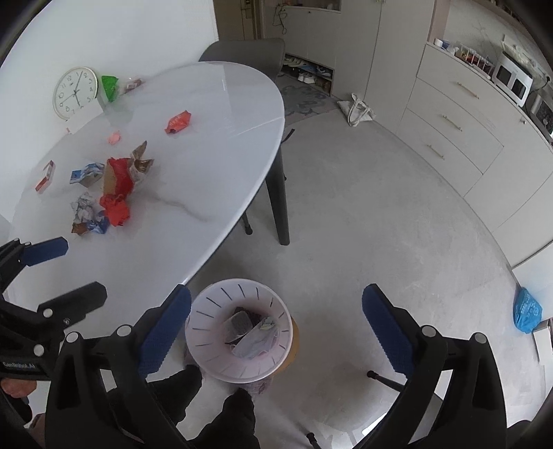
How much distance lies between the brown-and-red packet at (119, 172) and point (411, 96), point to point, in millimetres? Just the number. -> 1789
Tell me the distance from the viewpoint to the white bin at (238, 330). Report lengths in millimetres. Just the number. -> 607
How far away does the brown-and-red packet at (119, 172) sit from the point where this was shot, in millimetres? Just the number. -> 299
Say whether the orange-red wrapper at (178, 122) is located less than 1000 millimeters from the camera that shot this. Answer yes or no. -> yes
i need the depth for the red crumpled bag at (116, 210)
Report lengths in millimetres. Just the number. -> 288
Give an estimate of the distance between the small pink scrap at (114, 137) and the orange-red wrapper at (178, 122). Report lengths in millimetres. Just the number. -> 224
depth check: point (392, 384) beyond the white table at (214, 145)? Answer yes or no. -> yes
How far off is the small pink scrap at (114, 137) from whoever took this picture, in millimetres? Just the number. -> 433
